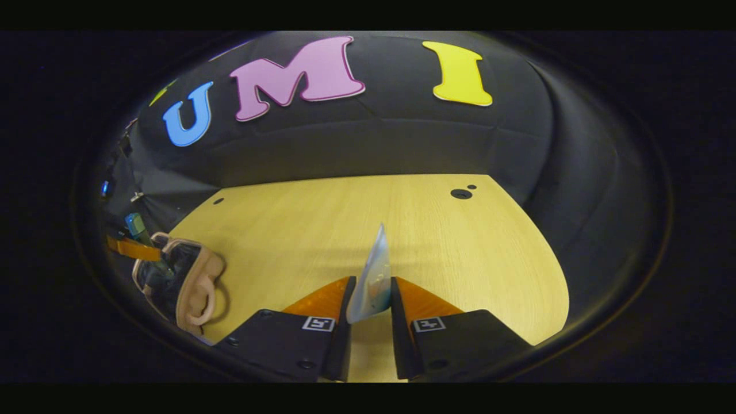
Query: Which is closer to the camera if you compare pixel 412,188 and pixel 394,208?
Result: pixel 394,208
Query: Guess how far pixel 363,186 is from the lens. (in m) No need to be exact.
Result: 0.47
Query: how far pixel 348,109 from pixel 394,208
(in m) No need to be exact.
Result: 0.33
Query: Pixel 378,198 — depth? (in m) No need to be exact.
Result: 0.41
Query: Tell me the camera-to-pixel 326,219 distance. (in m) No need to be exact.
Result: 0.37
